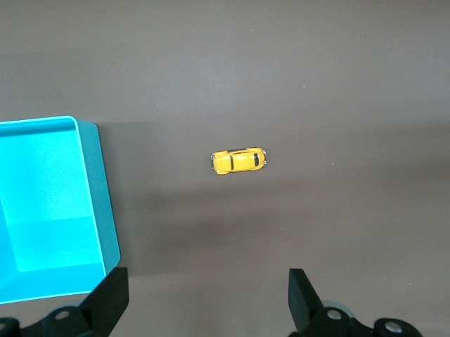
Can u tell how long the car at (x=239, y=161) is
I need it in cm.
10.7 cm

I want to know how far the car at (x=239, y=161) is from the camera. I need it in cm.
54.1 cm

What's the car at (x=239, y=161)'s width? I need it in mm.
45 mm

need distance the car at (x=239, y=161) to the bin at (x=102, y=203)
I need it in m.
0.276 m

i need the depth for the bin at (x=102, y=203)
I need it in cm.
52.1 cm

